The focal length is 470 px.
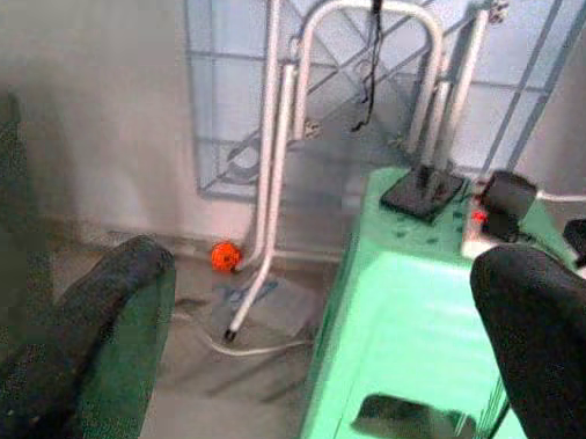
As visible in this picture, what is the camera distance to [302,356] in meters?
1.11

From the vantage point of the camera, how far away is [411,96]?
1.00 metres

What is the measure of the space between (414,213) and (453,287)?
113mm

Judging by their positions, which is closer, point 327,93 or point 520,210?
point 520,210

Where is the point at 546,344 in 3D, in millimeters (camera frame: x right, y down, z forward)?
(40, 20, 75)

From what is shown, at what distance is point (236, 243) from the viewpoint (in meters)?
1.36

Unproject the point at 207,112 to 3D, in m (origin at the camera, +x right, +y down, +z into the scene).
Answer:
(-0.196, -0.246, 1.085)

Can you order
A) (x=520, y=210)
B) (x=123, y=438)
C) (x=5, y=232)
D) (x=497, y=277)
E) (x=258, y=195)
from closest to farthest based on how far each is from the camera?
(x=123, y=438) → (x=497, y=277) → (x=520, y=210) → (x=5, y=232) → (x=258, y=195)

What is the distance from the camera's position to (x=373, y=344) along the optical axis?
23.55 inches

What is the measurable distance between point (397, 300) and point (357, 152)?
58.2 cm

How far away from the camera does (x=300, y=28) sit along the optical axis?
0.94 metres

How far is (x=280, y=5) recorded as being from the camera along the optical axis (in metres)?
0.91

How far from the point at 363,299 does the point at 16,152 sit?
2.485ft

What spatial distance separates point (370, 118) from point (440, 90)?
15.7 cm

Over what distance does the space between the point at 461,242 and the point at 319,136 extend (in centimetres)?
57.4

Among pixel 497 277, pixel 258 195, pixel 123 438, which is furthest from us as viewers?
pixel 258 195

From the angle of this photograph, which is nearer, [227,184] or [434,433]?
[434,433]

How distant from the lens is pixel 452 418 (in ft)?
2.24

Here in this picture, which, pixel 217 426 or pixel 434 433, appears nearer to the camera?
pixel 434 433

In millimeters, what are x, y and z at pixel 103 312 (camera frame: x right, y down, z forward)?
(-28, 14, 68)

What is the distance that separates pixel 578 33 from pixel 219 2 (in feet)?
2.28

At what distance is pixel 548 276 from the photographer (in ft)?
0.27

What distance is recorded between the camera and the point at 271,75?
97.0 cm
